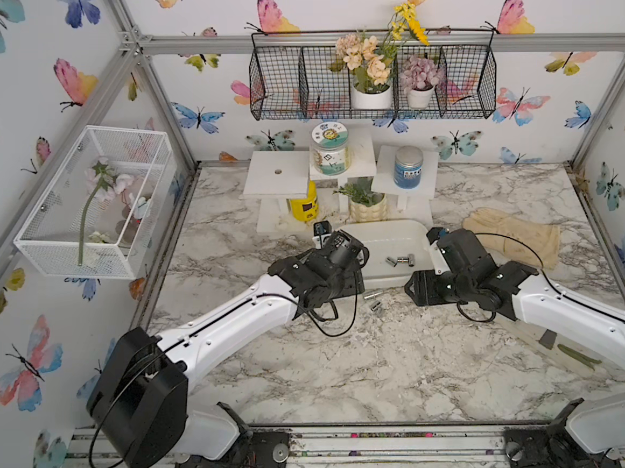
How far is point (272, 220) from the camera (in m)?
1.089
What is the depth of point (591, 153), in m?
1.208
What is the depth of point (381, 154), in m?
1.044
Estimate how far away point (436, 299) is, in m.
0.761
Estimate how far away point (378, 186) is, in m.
0.970
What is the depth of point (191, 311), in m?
0.939
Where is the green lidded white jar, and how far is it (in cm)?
(330, 139), 84.1 cm
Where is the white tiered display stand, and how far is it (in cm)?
(274, 178), 99.1 cm
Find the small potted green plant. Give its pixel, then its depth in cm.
(364, 206), 100.8 cm
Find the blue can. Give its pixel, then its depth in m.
(407, 163), 0.906 m
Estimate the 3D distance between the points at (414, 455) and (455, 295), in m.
0.320
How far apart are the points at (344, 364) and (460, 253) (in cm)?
38.0
